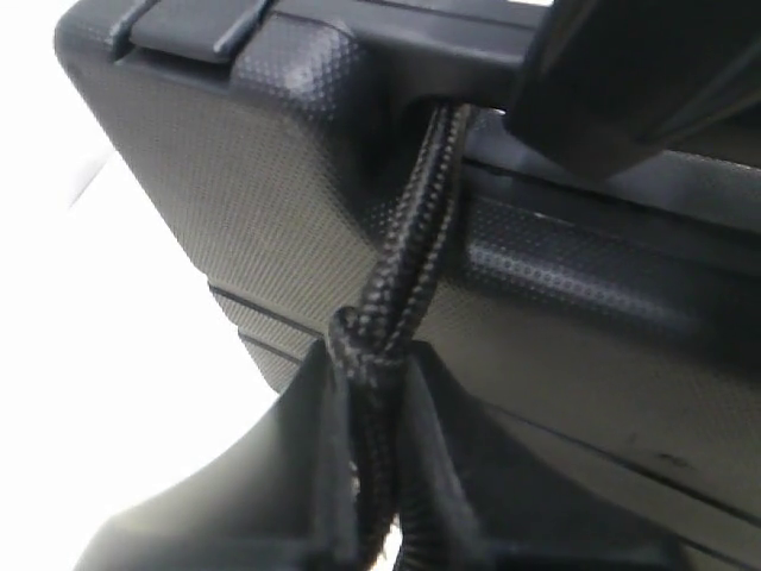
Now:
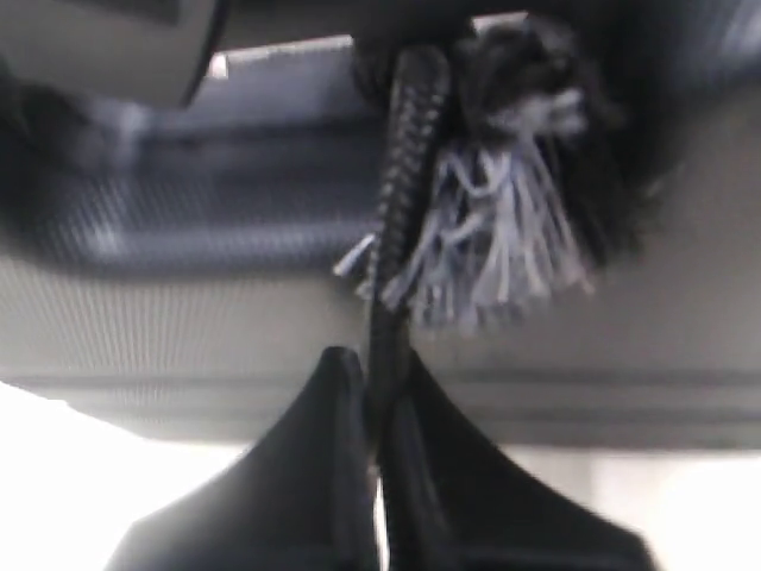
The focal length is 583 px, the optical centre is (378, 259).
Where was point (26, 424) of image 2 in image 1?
[145, 365]
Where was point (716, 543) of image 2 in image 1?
out of view
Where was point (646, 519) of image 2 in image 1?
out of view
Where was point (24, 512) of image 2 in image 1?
[125, 443]
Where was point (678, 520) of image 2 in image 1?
out of view
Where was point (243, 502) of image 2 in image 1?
on the gripper
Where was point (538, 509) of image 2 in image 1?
on the gripper
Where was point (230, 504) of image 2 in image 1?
on the gripper
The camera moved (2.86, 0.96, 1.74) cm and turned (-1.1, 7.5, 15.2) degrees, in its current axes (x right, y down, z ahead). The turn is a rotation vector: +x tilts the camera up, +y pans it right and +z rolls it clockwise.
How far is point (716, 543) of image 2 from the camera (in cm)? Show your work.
Match in image 1: out of view, so can't triangulate
Depth ≈ 23.0 cm
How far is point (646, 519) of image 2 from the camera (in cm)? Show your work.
Match in image 1: out of view, so can't triangulate
Depth ≈ 24.0 cm
